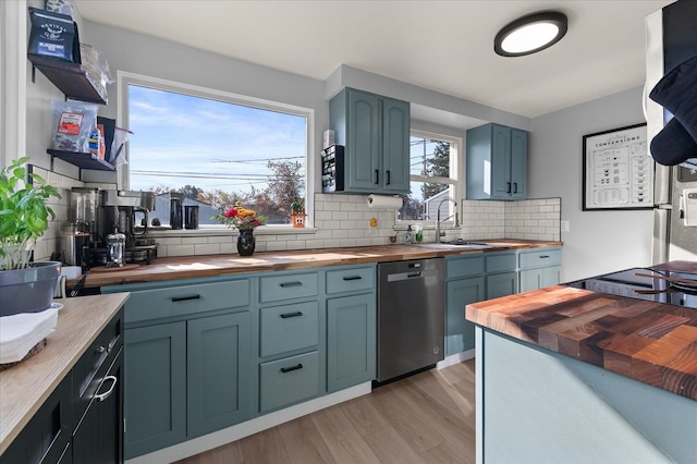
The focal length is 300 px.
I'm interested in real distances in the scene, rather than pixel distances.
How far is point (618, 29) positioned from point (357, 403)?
9.86ft

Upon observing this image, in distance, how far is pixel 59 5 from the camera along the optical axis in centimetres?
140

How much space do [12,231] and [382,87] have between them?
2475mm

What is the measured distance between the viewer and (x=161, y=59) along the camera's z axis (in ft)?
6.81

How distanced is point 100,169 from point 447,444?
99.7 inches

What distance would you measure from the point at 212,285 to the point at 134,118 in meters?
1.37

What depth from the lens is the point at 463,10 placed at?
1801 mm

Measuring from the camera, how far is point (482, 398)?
913 millimetres

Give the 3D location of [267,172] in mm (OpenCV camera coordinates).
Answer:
(-675, -494, 2521)

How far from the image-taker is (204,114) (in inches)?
89.7

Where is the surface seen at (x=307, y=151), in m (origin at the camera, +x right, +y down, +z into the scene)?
(-0.36, -0.70, 2.64)

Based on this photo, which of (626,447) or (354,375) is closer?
(626,447)

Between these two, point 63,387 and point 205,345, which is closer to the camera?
point 63,387

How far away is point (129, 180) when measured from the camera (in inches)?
79.6

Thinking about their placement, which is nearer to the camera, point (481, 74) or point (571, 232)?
point (481, 74)

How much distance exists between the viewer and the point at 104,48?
6.29 ft

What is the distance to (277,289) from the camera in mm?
1772

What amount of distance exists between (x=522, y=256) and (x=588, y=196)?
3.32 ft

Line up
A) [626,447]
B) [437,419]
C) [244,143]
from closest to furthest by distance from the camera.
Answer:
1. [626,447]
2. [437,419]
3. [244,143]

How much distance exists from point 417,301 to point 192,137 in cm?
208

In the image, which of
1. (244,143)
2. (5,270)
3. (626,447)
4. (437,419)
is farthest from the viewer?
(244,143)

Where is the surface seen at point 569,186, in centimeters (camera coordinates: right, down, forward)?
(240, -49, 330)

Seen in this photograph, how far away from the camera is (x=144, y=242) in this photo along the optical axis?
5.74 feet
